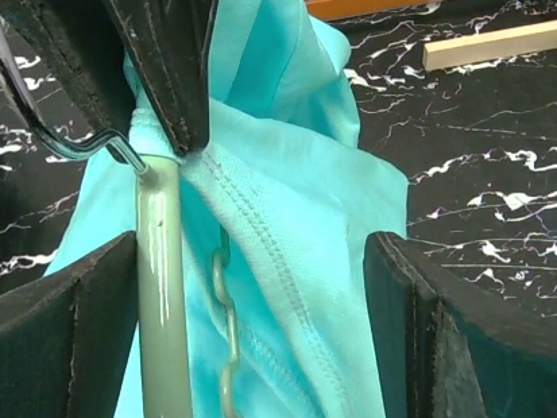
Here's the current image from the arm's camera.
> What depth would a depth sensor at the camera report for the point at (x=511, y=415)? (Unit: centimeters)
6.7
> Let me know the depth of the point at (x=434, y=291). (Unit: centimeters)
9.8
> Work out how far the point at (x=16, y=225) is from the camera's viewpoint. (Unit: centimeters)
45.1
